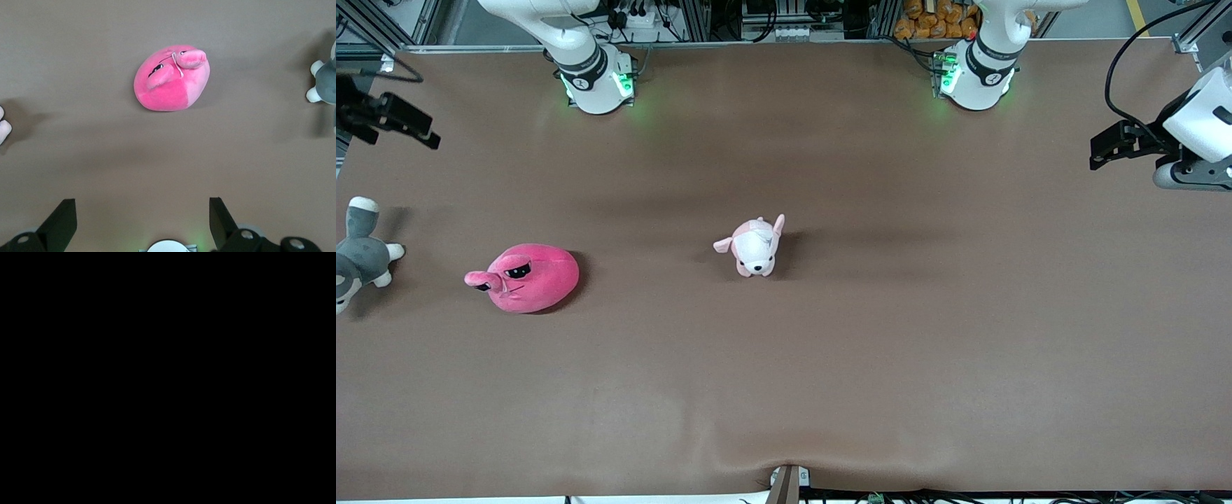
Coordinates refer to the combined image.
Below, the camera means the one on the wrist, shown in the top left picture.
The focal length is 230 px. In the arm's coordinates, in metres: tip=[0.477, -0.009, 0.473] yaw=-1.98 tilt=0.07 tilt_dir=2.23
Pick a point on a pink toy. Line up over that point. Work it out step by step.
Pink toy: pixel (171, 78)
Going straight down, the gripper lands at: (157, 110)
Gap right in the image ≈ 0.033 m
Gap up in the image ≈ 0.088 m
Image right, in the arm's axes = (cos(yaw), sin(yaw)) = (cos(-1.98), sin(-1.98)) = (-0.398, -0.917)
Image up, in the arm's axes = (-sin(yaw), cos(yaw)) = (0.917, -0.398)
Move = gap right × image right + gap up × image up = 0.033 × (-0.398, -0.917) + 0.088 × (0.917, -0.398) = (0.068, -0.065) m
Target = tip + move = (0.477, -0.009) + (0.068, -0.065) = (0.545, -0.074) m
Length of the move = √(0.068² + (-0.065)²) = 0.094 m
Already lined up (within 0.02 m)? 0.094 ≥ 0.02, so no
